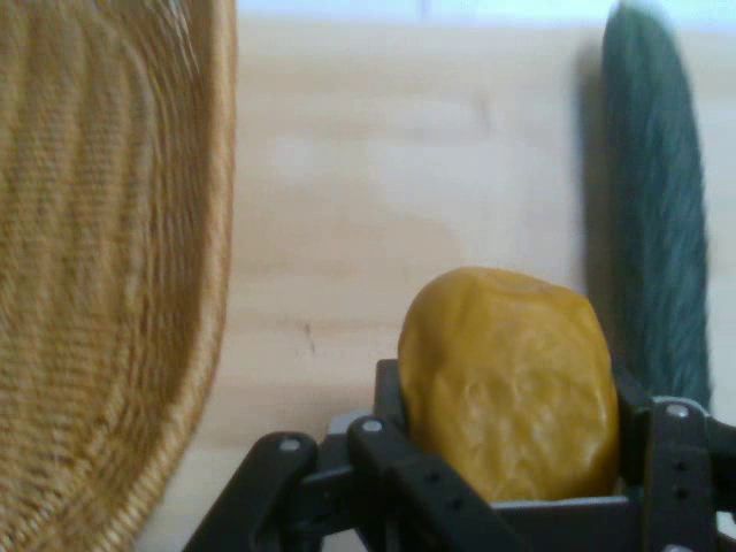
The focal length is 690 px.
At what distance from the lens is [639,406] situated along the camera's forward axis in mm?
144

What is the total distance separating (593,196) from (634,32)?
7.5cm

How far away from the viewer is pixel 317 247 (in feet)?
0.98

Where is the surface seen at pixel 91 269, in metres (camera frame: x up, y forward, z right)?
(0.002, 0.285, -0.113)

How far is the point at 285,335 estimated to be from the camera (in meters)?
0.28

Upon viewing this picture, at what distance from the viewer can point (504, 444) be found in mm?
138

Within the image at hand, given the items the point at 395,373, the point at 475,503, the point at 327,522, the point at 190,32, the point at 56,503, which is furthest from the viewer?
the point at 190,32

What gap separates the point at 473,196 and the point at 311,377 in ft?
0.36

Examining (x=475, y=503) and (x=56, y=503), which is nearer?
(x=475, y=503)

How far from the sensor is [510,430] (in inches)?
5.47

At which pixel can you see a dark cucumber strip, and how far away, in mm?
(656,219), 284 mm

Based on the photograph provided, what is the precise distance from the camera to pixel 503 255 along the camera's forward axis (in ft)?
0.99

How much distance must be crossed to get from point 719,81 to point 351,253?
0.668 feet

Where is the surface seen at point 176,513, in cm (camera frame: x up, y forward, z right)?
(-8.7, 25.7, -7.0)

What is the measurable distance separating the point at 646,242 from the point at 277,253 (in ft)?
0.50

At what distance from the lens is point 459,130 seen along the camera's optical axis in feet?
1.07

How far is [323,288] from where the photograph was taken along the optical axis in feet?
0.96

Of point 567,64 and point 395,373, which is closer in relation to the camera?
point 395,373
